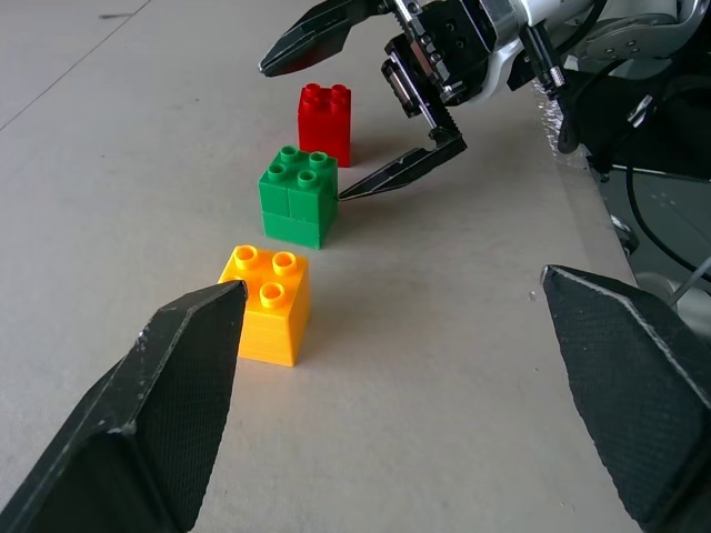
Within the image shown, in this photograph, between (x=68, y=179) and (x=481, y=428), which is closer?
(x=481, y=428)

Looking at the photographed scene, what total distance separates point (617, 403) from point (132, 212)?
0.246 metres

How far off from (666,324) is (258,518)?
137 millimetres

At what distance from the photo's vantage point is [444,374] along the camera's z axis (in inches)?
7.26

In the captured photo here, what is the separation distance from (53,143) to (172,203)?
0.109 m

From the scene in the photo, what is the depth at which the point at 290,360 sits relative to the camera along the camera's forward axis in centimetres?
18.2

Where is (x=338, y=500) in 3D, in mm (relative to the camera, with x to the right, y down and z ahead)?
(-6, 81, 151)

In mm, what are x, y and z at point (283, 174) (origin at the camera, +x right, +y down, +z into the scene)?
(-35, -45, 212)

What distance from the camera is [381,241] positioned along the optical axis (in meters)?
0.235

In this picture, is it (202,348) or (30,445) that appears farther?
(30,445)

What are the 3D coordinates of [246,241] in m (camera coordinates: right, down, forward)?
(-0.058, -0.014, 0.232)

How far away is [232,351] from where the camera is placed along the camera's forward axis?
3.61 inches

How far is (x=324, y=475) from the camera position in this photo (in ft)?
0.514

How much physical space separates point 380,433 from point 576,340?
99mm

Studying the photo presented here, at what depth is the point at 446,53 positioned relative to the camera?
8.58 inches

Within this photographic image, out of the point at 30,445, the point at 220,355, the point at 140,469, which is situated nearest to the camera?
the point at 140,469

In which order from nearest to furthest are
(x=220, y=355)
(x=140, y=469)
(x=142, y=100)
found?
1. (x=140, y=469)
2. (x=220, y=355)
3. (x=142, y=100)

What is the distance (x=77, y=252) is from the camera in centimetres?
22.3

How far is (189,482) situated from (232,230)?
18.1 centimetres

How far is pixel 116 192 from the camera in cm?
25.4

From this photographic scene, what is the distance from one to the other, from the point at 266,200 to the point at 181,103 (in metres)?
0.158

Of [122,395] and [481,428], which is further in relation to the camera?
[481,428]

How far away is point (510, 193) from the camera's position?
264 mm
